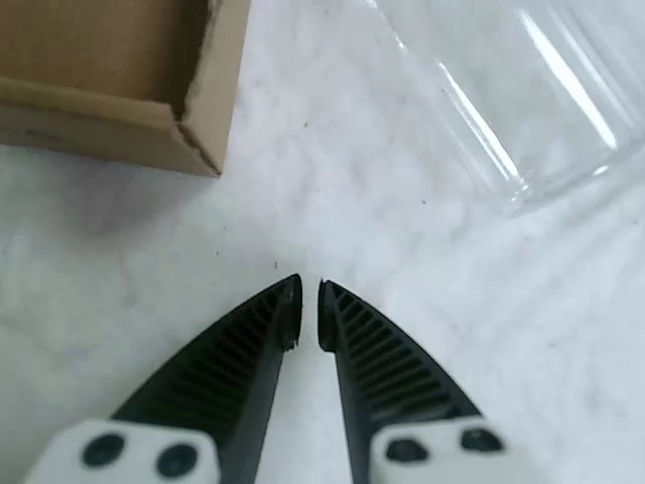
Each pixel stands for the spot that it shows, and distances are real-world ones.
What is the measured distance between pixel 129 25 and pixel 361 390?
0.512 feet

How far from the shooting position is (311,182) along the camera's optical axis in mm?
182

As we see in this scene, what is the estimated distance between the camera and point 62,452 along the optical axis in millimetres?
72

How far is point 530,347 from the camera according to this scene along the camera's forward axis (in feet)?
0.61

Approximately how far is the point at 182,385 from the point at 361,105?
133mm

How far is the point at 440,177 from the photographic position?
187 mm

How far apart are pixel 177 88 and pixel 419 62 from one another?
9.7cm

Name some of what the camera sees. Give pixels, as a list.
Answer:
- clear bottle [524, 112]

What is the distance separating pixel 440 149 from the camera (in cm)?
18.8

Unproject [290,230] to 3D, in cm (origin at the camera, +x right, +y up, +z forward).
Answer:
(-1.6, 0.5, 18.0)

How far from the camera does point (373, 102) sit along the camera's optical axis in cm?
18.6

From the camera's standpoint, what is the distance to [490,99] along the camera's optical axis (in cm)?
19.2

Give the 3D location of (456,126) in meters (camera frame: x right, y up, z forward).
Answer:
(0.052, 0.048, 0.190)

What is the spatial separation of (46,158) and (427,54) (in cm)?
15.6

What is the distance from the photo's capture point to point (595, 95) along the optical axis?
19.8 cm
